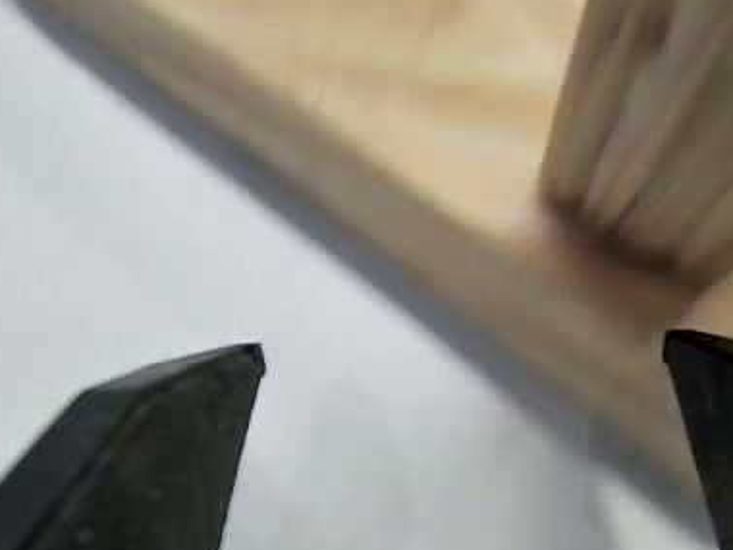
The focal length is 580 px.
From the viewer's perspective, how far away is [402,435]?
4.78 inches

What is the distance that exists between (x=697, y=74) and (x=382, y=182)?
0.213ft

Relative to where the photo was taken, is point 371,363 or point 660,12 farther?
point 371,363

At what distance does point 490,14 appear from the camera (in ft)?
0.50

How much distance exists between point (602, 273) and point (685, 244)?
0.01 meters

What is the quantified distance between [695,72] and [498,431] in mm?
78

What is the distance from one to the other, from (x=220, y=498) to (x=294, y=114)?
0.09 m

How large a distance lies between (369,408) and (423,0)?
10.4cm

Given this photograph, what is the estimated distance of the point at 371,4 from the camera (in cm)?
15.4

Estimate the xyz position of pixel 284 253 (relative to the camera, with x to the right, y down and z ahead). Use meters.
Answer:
(-0.020, -0.005, 0.148)

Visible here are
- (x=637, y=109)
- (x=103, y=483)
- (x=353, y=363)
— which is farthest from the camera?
(x=353, y=363)

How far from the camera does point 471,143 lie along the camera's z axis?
0.13 metres

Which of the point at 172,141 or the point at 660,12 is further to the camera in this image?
the point at 172,141

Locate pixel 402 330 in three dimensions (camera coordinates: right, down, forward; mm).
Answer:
(9, 13, 136)

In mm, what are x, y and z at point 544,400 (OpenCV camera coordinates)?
(40, 28, 127)

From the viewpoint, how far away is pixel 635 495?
11.5cm

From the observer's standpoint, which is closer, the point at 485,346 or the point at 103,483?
the point at 103,483

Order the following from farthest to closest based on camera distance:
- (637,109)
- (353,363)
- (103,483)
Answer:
(353,363) → (637,109) → (103,483)

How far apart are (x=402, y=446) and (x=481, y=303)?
36 mm

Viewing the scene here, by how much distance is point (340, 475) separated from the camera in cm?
11.6

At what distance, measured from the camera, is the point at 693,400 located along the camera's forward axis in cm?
8.2

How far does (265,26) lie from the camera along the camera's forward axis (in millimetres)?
148

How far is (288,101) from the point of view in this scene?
136 millimetres
